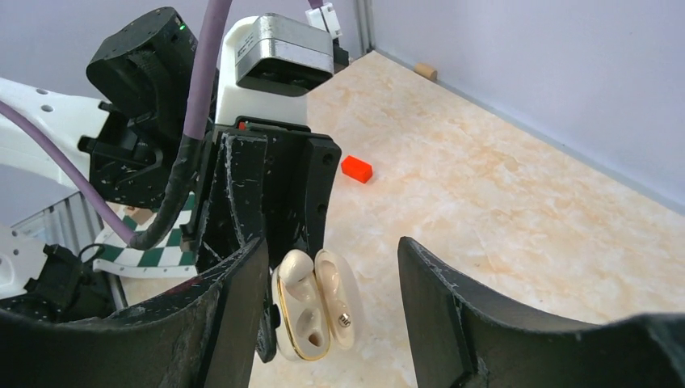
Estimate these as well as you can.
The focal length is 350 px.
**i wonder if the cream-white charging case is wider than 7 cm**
No

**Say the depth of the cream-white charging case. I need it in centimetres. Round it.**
19 cm

